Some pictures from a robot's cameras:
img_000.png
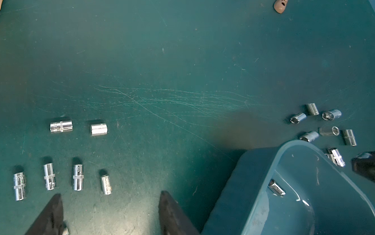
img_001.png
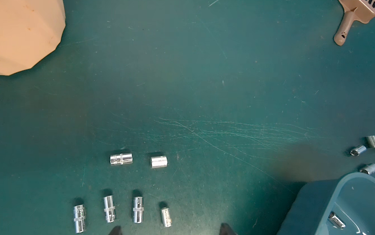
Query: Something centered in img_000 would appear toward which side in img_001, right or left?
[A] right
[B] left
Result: [A] right
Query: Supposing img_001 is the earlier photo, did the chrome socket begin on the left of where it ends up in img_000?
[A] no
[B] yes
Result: [A] no
